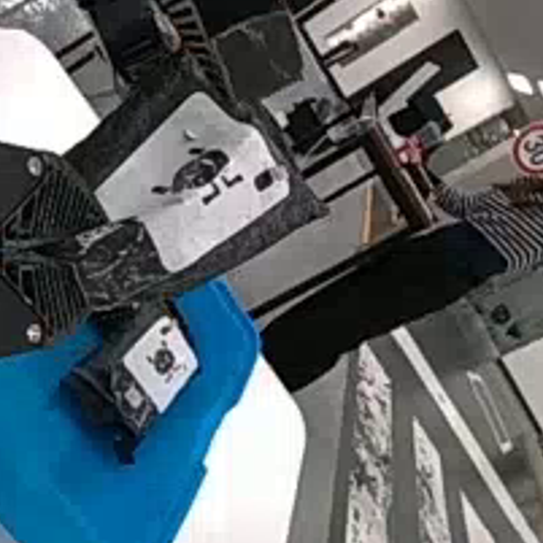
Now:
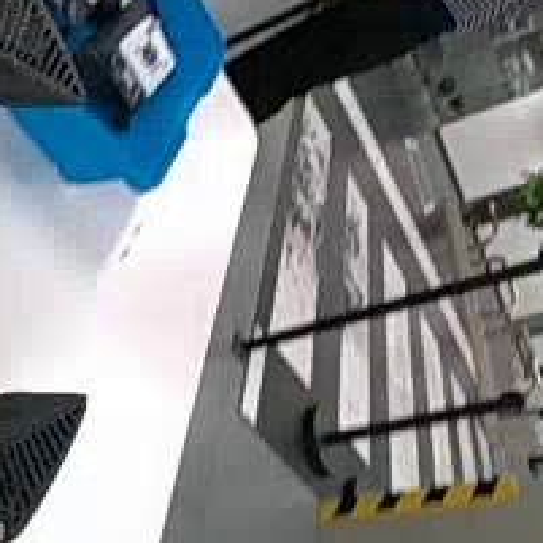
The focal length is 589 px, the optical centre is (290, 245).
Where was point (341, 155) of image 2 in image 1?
[403, 398]
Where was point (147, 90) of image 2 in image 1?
[160, 405]
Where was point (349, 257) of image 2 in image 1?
[426, 517]
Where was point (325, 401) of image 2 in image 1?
out of view
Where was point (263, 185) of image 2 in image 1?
[320, 440]
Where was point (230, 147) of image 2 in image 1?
[272, 447]
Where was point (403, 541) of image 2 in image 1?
out of view
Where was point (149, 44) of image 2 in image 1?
[164, 348]
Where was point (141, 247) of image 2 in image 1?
out of view
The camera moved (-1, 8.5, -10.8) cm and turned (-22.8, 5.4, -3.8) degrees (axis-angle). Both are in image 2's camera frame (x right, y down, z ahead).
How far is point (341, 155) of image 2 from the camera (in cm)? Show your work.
Same point in image 1: (403, 398)
Lens distortion: small
With the camera's turn undone = (403, 398) rotated by (22.8, -5.4, 3.8) degrees = (341, 164)
Disparity in y = 164 − 155 = 9 px, too small to triangulate
Depth by eye ≈ 449.0 cm
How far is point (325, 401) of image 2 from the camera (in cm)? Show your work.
Same point in image 1: out of view, so can't triangulate
Depth by eye ≈ 281.2 cm
